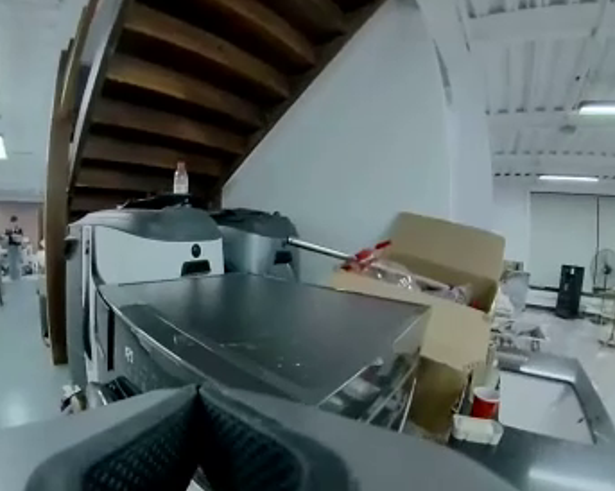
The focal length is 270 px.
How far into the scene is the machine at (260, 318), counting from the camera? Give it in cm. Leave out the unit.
44.7
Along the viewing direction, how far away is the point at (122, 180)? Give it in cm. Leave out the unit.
154.8
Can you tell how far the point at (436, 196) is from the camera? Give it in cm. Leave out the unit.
147.0
